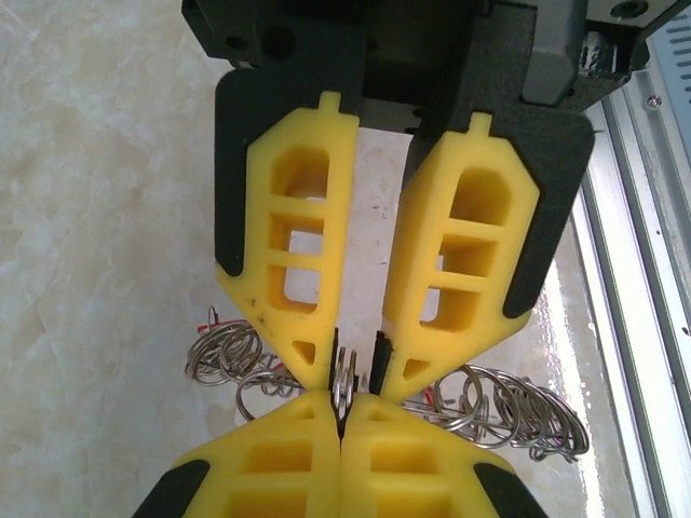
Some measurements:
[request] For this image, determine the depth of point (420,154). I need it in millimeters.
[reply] 101
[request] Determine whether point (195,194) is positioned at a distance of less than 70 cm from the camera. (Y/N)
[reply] Y
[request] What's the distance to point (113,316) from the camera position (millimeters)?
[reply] 357
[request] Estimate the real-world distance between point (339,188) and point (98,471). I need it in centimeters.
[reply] 35.8
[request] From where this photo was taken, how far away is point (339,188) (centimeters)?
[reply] 8.0
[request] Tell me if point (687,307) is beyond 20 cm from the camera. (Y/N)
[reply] Y
